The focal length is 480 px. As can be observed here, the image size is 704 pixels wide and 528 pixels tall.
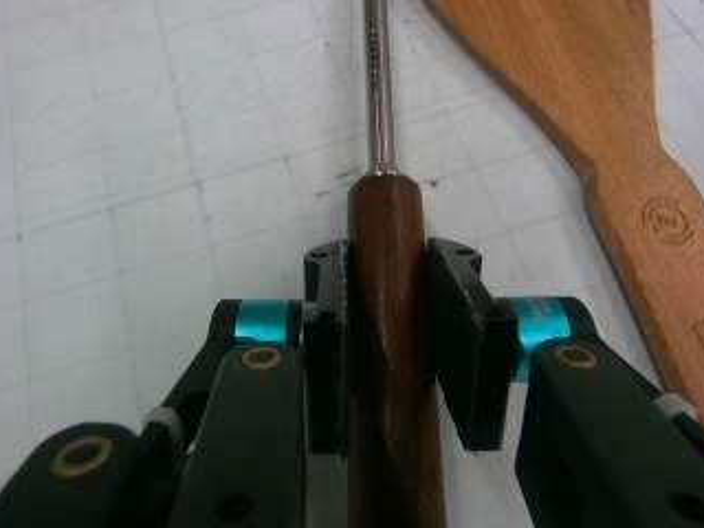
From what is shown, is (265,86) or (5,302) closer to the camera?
(5,302)

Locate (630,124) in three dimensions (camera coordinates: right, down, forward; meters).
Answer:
(0.071, -0.036, 0.123)

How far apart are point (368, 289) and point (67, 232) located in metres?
0.085

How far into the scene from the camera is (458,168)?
0.418 ft

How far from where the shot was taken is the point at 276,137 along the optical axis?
13.2cm

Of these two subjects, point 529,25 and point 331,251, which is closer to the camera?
point 331,251

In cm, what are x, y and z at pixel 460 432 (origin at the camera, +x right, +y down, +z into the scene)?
(1.8, 2.7, 7.8)

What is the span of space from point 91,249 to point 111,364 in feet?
0.101

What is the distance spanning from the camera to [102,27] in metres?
0.149

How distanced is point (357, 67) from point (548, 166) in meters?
0.061

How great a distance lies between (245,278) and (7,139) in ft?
0.275

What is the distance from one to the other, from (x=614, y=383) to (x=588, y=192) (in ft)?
0.237

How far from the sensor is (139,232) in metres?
0.121

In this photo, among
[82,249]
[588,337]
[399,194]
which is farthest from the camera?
[82,249]

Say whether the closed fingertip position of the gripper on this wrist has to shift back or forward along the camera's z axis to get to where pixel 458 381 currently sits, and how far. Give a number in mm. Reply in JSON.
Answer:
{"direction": "back", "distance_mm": 36}

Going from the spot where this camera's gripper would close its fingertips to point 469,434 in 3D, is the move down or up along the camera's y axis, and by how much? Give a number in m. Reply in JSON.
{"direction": "down", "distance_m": 0.020}

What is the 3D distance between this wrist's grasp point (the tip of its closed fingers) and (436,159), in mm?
41

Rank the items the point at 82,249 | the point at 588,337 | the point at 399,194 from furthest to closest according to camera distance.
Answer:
the point at 82,249 → the point at 399,194 → the point at 588,337

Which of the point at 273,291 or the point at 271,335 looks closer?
the point at 271,335

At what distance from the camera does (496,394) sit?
0.237 feet

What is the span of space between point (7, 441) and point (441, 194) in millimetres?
116

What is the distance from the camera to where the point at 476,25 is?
5.43 inches

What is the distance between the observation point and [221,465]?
49 mm

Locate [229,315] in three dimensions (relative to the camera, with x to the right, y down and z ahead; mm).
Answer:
(-20, 8, 76)

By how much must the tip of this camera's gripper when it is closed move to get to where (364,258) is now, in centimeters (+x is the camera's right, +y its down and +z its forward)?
(-0.4, -0.7, -2.0)

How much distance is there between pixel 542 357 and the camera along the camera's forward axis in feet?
0.217

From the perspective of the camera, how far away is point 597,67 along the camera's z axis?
0.131 m
